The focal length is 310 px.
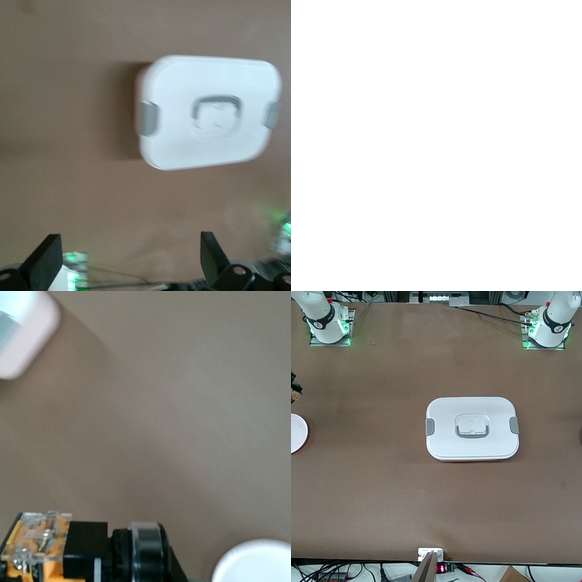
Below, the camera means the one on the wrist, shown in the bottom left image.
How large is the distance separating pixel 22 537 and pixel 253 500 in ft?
1.624

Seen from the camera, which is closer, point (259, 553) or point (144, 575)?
point (144, 575)

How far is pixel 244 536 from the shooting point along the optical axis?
1.809 feet

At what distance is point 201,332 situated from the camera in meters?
0.570

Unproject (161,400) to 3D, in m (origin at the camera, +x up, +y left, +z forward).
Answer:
(0.066, -0.028, 0.581)

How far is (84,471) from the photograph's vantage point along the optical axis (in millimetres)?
607

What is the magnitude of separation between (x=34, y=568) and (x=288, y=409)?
0.523 metres

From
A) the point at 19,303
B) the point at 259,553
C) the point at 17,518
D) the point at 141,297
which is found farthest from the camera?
the point at 141,297

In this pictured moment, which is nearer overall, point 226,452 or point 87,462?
point 226,452

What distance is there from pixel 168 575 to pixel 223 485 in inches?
17.89

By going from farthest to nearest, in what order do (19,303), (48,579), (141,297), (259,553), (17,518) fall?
(141,297), (259,553), (19,303), (17,518), (48,579)

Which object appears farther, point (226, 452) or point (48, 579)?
point (226, 452)

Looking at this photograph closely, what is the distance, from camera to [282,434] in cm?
54.3

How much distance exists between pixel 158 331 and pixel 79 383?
0.180 meters

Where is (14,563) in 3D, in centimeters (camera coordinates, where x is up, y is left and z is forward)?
(-4.8, 4.9, 11.0)

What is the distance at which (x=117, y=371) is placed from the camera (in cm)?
59.7

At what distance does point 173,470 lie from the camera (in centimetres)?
57.5

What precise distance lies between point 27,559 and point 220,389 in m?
0.503

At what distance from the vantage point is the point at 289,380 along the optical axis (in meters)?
0.542

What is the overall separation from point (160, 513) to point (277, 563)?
211mm

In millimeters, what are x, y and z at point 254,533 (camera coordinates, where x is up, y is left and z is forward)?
(-169, -186, 548)

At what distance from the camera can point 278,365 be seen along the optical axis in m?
0.546

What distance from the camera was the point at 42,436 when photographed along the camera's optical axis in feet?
2.050
